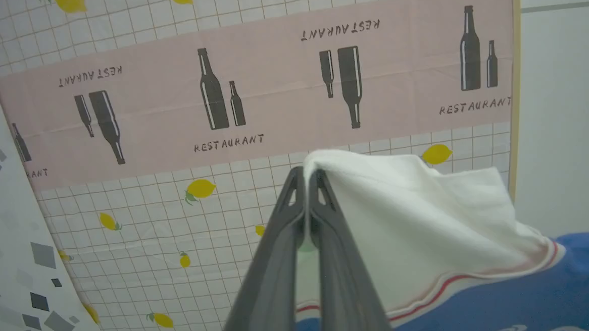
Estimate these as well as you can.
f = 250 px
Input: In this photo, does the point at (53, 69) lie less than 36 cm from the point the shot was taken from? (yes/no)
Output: no
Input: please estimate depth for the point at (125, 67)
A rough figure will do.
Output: 56 cm
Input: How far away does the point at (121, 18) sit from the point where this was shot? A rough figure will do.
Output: 53 cm
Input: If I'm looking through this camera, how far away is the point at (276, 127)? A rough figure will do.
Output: 59 cm
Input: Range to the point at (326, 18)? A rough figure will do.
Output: 52 cm
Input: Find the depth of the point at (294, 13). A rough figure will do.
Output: 52 cm
